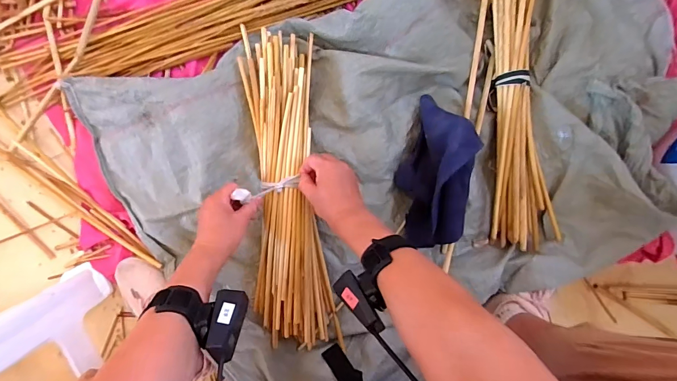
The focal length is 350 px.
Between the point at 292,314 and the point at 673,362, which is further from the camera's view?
the point at 292,314

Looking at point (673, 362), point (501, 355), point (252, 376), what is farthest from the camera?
point (252, 376)

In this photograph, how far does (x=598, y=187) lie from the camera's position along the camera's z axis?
1.847 feet

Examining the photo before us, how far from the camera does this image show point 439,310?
11.59 inches

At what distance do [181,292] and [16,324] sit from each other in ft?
0.924

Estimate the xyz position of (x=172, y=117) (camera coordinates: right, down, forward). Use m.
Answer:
(-0.256, -0.112, 0.547)

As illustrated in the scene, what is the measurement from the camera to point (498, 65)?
1.838ft

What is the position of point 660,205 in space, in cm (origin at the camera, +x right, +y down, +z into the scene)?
(49.0, 2.2, 53.8)

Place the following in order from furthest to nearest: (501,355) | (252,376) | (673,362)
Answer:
(252,376) > (673,362) > (501,355)

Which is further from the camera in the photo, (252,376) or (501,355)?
(252,376)

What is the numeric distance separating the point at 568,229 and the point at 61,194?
84.6cm

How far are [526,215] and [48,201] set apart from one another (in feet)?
2.614

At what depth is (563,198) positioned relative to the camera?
0.582 m

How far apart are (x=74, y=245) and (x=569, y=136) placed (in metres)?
0.839

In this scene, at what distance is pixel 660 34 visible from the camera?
0.555 meters

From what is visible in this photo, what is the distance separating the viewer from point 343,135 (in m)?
0.579

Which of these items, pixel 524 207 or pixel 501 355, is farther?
pixel 524 207

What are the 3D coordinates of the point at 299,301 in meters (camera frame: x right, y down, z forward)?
(-0.061, 0.170, 0.543)

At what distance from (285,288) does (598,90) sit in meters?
0.564

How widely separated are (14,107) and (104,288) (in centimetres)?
33.3

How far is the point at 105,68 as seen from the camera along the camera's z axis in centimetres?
56.2

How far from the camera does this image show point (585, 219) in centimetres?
57.3

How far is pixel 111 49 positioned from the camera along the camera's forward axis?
1.839ft
